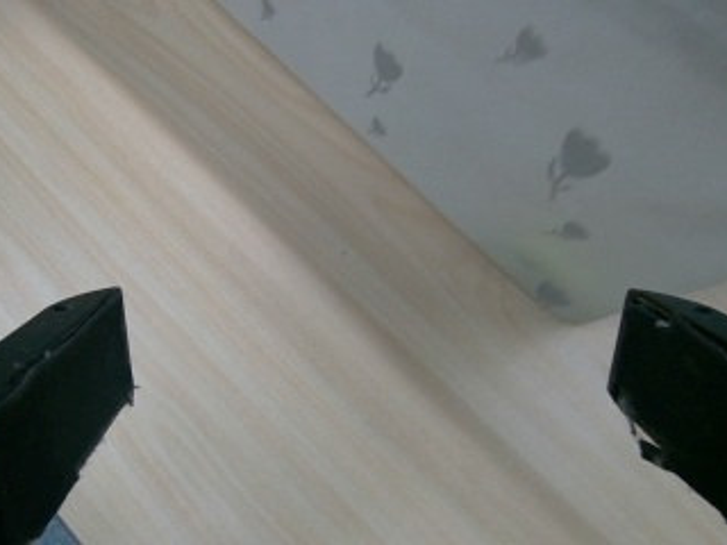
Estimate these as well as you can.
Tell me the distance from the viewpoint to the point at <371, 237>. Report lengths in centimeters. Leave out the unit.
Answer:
29.3
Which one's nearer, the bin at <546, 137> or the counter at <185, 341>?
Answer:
bin
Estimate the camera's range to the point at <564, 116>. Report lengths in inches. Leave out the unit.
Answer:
7.0
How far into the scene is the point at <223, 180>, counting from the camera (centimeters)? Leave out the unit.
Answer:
29.6
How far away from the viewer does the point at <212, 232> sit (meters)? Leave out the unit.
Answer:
0.286
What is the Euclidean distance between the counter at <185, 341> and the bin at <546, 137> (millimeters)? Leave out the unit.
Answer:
204
